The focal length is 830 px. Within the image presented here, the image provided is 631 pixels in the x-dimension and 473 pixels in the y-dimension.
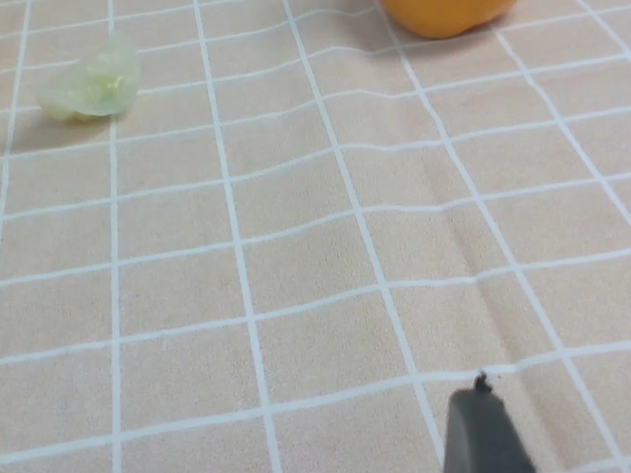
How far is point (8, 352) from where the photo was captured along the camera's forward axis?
0.937ft

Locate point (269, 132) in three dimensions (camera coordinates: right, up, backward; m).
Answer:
(-0.020, 0.046, -0.368)

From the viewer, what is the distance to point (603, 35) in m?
0.404

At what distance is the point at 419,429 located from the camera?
0.253m

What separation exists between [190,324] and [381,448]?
8.2 cm

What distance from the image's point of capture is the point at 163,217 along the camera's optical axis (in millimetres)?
333

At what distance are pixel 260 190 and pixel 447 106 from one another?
0.095 m

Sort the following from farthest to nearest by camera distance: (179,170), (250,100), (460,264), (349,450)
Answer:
(250,100) → (179,170) → (460,264) → (349,450)

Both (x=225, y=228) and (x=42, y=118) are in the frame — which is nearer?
(x=225, y=228)

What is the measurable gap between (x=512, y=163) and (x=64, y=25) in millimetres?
261

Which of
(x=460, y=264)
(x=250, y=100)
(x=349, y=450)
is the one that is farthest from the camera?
(x=250, y=100)

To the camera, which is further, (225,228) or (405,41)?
(405,41)

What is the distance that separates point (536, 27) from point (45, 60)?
0.814ft

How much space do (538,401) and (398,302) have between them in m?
0.057

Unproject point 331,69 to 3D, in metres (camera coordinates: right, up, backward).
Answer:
(0.007, 0.080, -0.401)

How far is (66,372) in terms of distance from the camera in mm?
278

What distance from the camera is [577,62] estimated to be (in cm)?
39.0

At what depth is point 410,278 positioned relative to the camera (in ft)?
0.978

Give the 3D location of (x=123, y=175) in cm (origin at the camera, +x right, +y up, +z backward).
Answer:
(-8.3, 2.6, -35.4)

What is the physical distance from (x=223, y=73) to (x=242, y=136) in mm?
55

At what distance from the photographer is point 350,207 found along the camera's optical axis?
327mm

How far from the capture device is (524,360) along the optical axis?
0.885ft

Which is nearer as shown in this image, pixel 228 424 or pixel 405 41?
pixel 228 424
